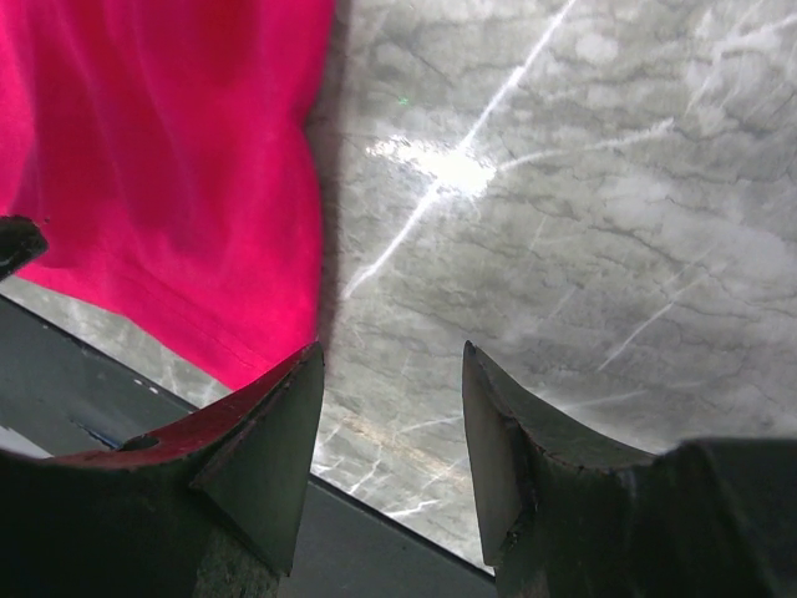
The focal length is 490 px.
How far forward of the tool tip is the red cloth seen at x=156, y=156, along the tool axis? Answer in cm. Just the number. 7.8
Must the jaws be moved left so they line up with the red cloth seen at x=156, y=156? yes
